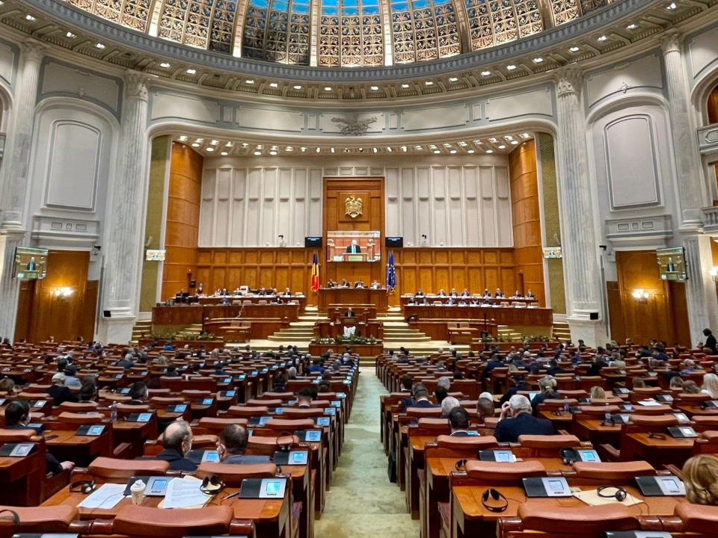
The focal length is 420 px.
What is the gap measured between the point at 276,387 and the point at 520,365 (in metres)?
4.26

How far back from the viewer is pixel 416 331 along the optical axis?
47.0 ft

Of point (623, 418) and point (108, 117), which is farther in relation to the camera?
point (108, 117)

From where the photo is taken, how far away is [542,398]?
4.33 m

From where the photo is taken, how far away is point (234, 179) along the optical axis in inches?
755

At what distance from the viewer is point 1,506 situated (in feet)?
5.01

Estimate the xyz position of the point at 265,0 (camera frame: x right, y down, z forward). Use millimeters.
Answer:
(-3758, -10793, 16955)

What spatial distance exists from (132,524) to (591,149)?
51.3ft

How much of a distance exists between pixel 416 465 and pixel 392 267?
14559mm

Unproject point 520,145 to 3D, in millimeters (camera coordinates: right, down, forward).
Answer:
(6622, -5079, 17324)

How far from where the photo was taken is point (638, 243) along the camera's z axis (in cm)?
1254

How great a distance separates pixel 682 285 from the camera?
38.5ft

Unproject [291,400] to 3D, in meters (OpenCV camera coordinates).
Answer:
(-0.75, 1.46, 4.69)

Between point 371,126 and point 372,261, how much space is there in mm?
5711

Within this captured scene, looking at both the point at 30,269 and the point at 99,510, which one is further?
the point at 30,269

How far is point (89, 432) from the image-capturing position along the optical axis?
126 inches

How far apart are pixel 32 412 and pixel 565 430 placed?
485cm

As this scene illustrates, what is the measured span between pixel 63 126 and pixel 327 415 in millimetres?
14284

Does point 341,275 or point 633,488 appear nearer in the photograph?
point 633,488

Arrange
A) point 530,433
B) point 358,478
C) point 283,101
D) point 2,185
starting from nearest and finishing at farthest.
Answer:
point 530,433 < point 358,478 < point 2,185 < point 283,101

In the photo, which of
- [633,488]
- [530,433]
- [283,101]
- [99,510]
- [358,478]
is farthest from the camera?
[283,101]

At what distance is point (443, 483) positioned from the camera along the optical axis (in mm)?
2470

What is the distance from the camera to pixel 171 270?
16770 mm
